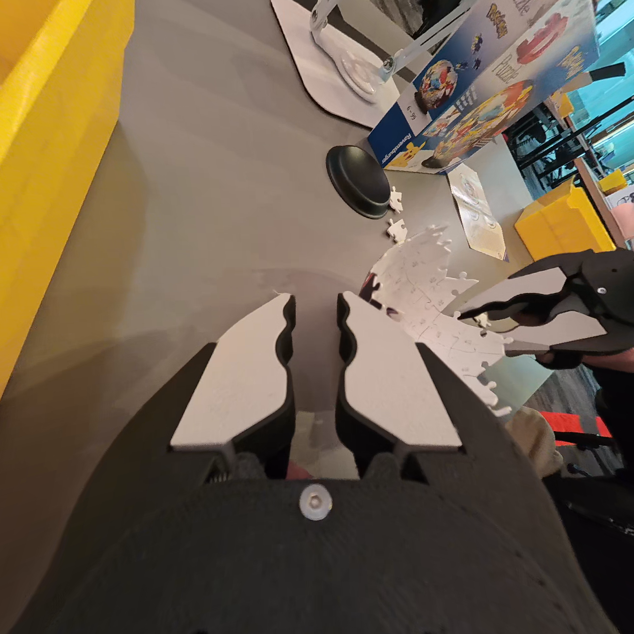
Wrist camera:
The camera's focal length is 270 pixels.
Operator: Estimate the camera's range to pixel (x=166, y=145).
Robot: 18.1 cm
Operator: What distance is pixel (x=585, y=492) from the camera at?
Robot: 27.4 cm
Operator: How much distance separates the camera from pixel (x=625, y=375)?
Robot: 28.9 cm
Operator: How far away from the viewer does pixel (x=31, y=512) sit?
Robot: 10.2 cm
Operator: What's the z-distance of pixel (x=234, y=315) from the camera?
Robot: 17.1 cm
